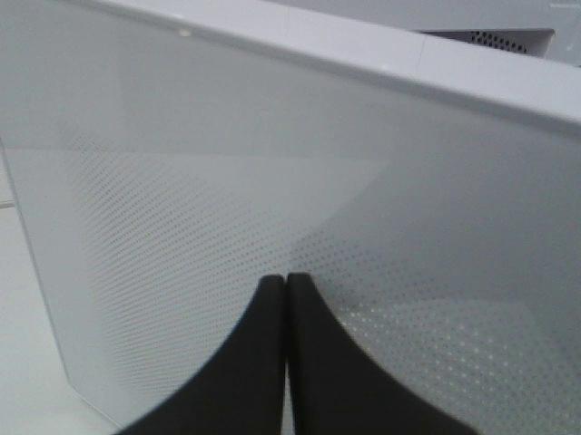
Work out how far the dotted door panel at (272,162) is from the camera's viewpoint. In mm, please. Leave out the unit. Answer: 112
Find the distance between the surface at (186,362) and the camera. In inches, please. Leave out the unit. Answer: 7.0
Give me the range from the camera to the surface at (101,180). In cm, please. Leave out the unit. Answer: 15.4
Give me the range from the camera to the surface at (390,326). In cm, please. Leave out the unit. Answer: 11.4
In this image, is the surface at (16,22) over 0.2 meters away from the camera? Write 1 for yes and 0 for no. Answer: 0
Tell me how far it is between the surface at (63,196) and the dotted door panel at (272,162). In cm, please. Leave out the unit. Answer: 10.2
